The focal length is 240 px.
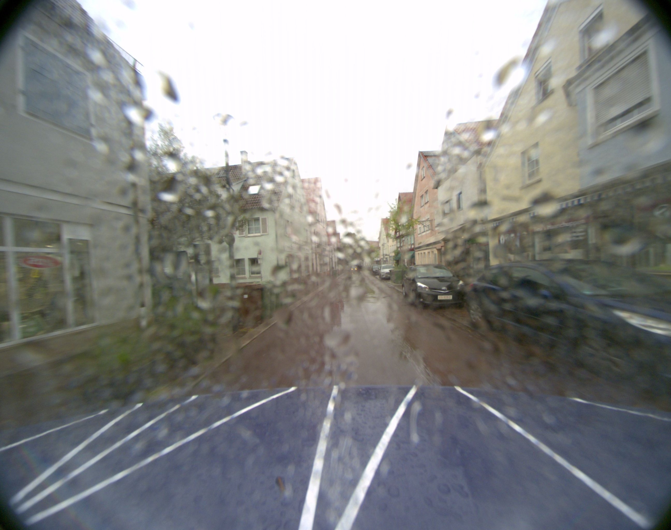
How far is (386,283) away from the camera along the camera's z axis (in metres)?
21.0

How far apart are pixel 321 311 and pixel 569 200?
8898mm

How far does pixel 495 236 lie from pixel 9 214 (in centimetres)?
1614

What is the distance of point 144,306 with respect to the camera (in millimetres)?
6064

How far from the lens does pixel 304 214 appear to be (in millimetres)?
24484

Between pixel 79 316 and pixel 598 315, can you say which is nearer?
pixel 598 315

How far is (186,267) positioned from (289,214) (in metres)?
11.7

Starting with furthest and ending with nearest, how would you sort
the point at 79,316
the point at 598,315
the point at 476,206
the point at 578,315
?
the point at 476,206
the point at 79,316
the point at 578,315
the point at 598,315

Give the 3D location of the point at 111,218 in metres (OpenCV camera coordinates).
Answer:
(-5.12, -1.13, 5.37)

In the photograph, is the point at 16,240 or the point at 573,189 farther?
the point at 573,189

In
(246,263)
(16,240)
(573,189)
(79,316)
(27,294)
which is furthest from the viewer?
(246,263)

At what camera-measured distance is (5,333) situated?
3806mm

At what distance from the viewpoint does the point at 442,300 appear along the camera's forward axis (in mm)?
7500

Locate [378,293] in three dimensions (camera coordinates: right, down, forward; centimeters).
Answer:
(245, 149, 1374)

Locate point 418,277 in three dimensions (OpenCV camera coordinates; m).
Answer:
(3.07, 0.36, 8.81)

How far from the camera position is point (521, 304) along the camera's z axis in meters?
4.12

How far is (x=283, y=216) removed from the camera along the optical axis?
1860 cm

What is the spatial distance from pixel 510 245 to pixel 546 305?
984cm

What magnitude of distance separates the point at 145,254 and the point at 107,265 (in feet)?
3.03

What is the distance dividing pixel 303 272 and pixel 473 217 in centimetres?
1491

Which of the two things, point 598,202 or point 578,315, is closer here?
point 578,315

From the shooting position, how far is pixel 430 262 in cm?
2498

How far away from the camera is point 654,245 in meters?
6.44
